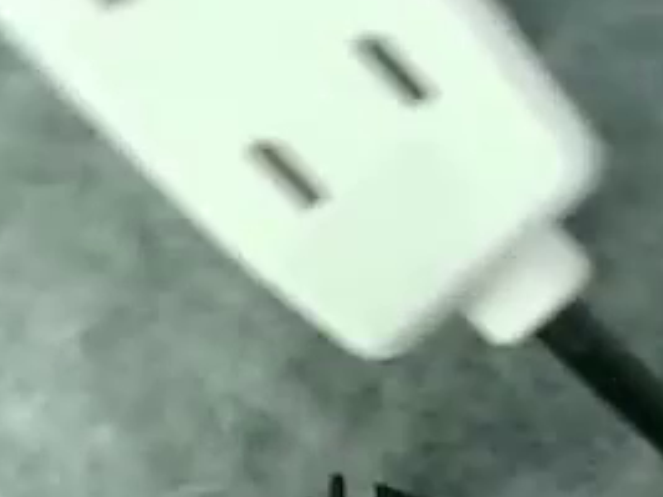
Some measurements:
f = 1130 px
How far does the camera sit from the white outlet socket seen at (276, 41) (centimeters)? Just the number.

8.4

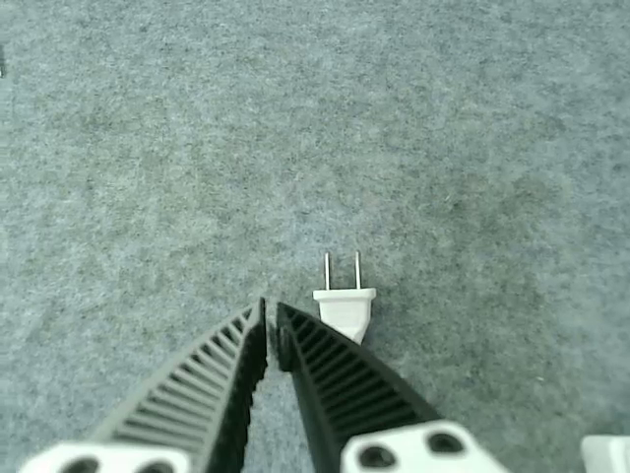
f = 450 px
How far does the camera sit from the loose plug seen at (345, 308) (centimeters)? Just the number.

16.2

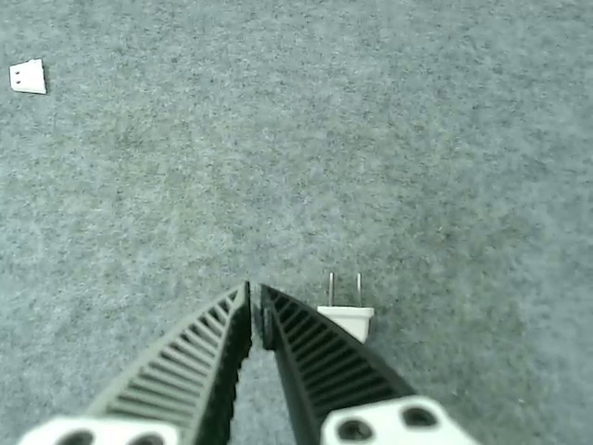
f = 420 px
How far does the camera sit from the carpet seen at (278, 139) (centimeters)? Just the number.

21.7

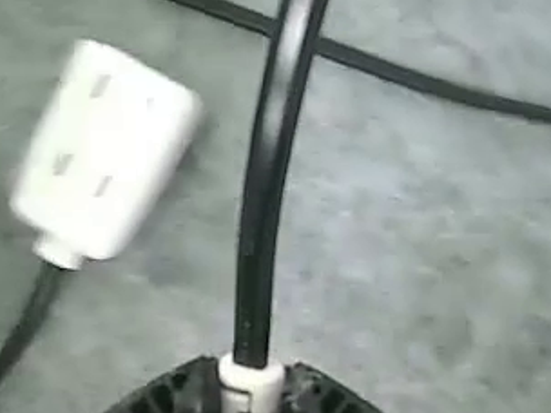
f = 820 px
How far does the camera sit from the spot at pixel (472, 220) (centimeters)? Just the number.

23.5

